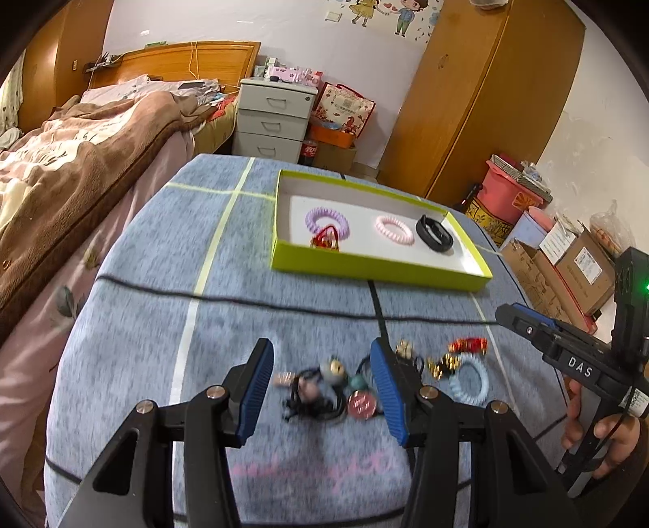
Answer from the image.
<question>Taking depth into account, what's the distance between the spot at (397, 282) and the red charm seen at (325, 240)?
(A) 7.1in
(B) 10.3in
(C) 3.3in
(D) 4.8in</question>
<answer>C</answer>
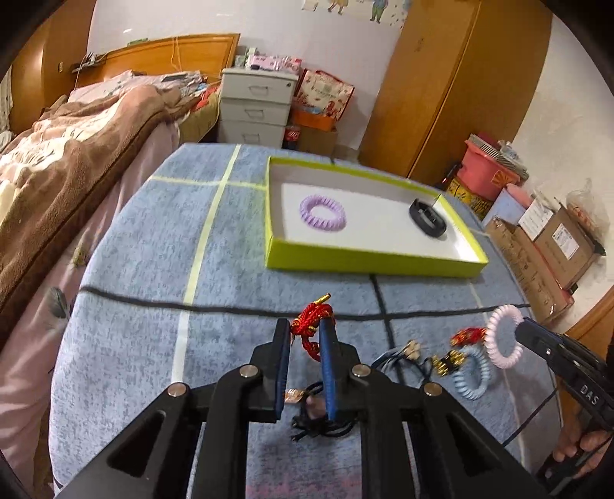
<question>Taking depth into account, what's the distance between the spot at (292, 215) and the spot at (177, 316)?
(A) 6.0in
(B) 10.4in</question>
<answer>A</answer>
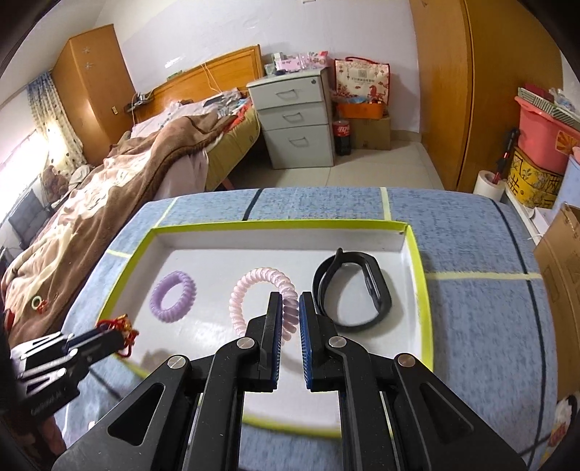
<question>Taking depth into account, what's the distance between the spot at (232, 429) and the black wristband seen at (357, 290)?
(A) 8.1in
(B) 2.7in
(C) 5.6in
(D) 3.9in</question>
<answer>C</answer>
